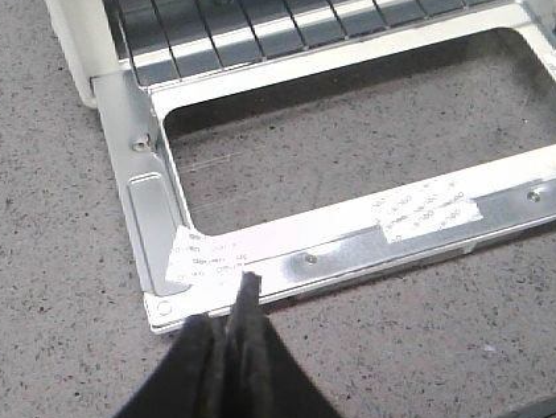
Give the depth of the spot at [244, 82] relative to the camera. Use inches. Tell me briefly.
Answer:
The camera is separated from the spot at [244, 82] by 14.8in.
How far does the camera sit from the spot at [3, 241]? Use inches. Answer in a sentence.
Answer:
The distance between the camera and the spot at [3, 241] comes out to 14.2in.
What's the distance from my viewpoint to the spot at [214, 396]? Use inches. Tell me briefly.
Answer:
The camera is separated from the spot at [214, 396] by 3.9in.
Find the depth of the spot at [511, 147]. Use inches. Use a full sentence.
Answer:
Looking through the camera, the spot at [511, 147] is about 15.6in away.
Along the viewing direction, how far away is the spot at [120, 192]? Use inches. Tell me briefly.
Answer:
Measured from the camera, the spot at [120, 192] is 13.2in away.
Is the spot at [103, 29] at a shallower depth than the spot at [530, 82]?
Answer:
yep
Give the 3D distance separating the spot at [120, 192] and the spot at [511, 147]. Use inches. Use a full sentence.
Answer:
The distance separating the spot at [120, 192] and the spot at [511, 147] is roughly 9.0in.
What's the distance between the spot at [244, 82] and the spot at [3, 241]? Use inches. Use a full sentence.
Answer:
In the real scene, the spot at [244, 82] and the spot at [3, 241] are separated by 6.5in, point to point.
